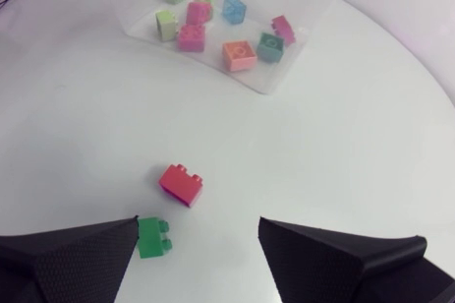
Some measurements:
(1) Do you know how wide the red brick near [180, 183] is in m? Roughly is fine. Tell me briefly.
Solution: 0.02 metres or so.
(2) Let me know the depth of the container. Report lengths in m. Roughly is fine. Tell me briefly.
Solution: Depth: 0.25 metres.
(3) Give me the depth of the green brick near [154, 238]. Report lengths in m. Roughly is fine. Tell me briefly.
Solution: About 0.17 metres.
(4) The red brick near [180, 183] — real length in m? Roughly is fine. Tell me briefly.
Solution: Approximately 0.03 metres.
